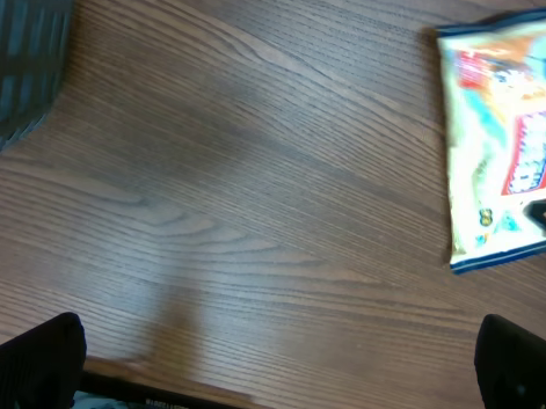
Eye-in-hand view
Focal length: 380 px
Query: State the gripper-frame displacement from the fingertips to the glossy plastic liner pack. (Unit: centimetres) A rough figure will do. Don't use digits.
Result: Twenty-two centimetres to the right, four centimetres up, twenty-eight centimetres forward.
